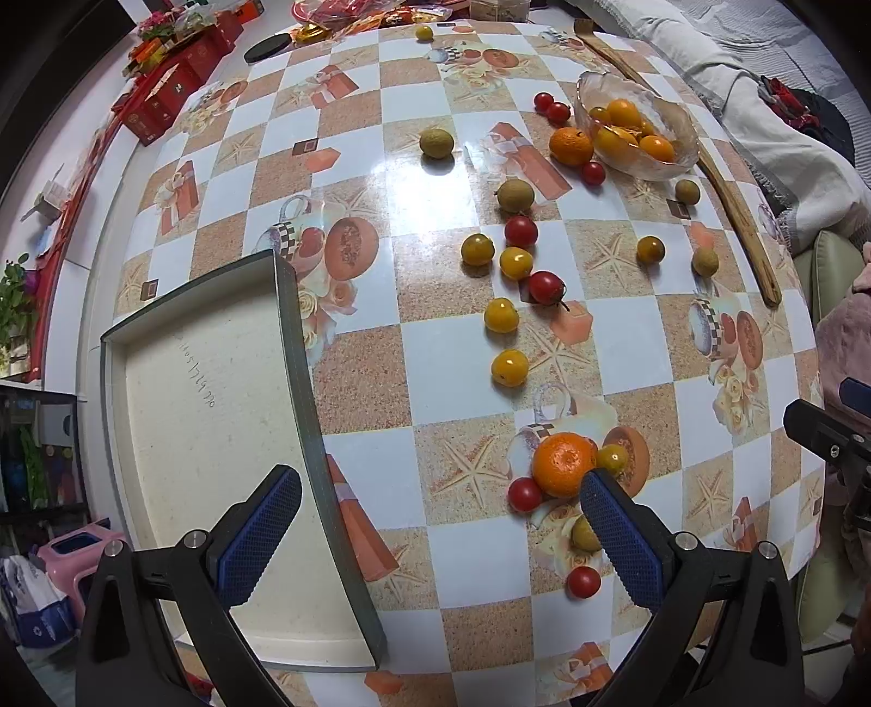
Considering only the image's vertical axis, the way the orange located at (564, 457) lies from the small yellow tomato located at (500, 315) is down.
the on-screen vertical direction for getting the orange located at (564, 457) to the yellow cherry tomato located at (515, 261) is up
